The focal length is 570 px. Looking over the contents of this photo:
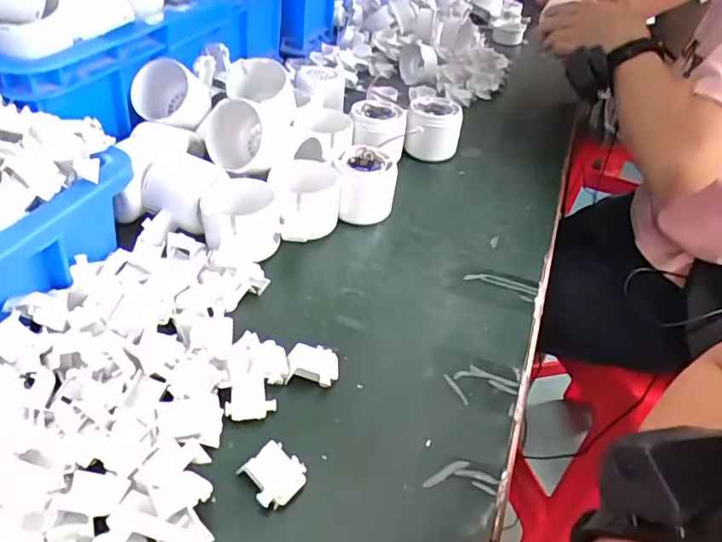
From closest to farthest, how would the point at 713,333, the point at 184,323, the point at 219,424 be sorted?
the point at 219,424 → the point at 184,323 → the point at 713,333

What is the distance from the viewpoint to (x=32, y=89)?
0.402 m

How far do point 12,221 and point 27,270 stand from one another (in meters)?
0.030

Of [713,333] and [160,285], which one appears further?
[713,333]

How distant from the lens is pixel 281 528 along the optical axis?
0.292m

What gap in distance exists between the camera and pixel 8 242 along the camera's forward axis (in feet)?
1.040

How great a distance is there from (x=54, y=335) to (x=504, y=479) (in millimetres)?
278

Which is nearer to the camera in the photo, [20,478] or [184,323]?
[20,478]

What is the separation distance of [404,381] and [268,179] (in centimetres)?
20.0

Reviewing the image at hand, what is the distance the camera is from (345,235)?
0.491m

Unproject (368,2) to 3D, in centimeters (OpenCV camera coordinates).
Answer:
(1.0, -38.4, 82.0)

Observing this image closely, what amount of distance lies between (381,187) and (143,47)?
238mm

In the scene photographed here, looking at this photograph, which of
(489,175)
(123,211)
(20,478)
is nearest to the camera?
(20,478)

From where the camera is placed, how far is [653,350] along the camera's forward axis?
2.625 feet

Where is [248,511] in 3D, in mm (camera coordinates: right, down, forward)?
(-59, 125, 297)

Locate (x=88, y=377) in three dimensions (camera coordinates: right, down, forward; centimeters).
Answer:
(-15.3, 6.0, 32.1)

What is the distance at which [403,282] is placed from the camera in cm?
45.5

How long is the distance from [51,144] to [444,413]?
1.003 ft

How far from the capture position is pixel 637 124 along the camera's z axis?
72.8cm

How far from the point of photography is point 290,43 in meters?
0.736

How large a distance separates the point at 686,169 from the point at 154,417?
493mm

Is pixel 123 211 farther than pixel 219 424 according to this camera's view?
Yes

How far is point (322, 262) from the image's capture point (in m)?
0.459
